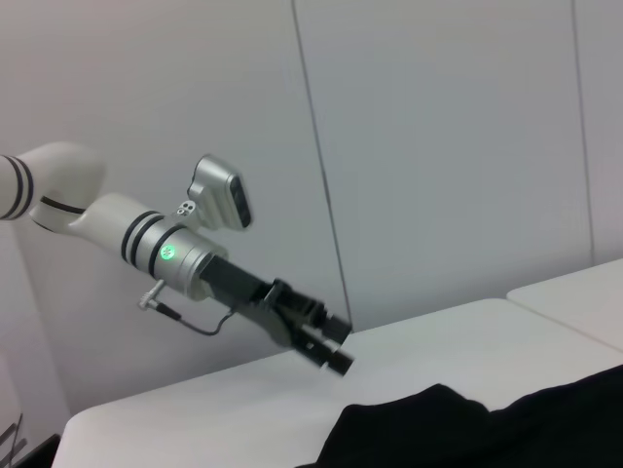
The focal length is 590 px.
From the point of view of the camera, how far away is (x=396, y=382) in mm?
644

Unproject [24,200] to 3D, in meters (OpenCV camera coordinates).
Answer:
(-0.274, -0.033, 0.559)

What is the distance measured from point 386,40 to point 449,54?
0.300 feet

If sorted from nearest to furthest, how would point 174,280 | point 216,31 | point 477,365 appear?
point 174,280, point 477,365, point 216,31

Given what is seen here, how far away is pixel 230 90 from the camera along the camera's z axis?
0.782 m

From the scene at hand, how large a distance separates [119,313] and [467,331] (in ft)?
1.532

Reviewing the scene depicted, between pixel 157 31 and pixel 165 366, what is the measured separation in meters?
0.452

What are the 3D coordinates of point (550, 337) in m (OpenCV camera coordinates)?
(0.268, 0.117, 0.684)

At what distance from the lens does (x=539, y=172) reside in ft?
2.921

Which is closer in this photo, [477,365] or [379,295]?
[477,365]

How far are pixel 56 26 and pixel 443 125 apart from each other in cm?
52.2

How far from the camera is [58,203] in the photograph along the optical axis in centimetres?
59.2

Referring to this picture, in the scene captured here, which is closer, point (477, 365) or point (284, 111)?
point (477, 365)

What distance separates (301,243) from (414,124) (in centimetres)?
23.3

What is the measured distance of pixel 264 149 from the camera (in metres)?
0.808

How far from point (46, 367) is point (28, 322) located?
2.63 inches

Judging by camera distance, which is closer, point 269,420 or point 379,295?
point 269,420

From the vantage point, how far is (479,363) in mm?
654

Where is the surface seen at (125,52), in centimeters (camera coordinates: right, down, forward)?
(-24.2, -23.1, 74.9)

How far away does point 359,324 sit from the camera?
890mm

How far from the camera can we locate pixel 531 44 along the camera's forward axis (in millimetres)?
841

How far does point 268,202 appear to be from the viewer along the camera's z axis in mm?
825

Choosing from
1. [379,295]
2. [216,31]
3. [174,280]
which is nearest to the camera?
[174,280]
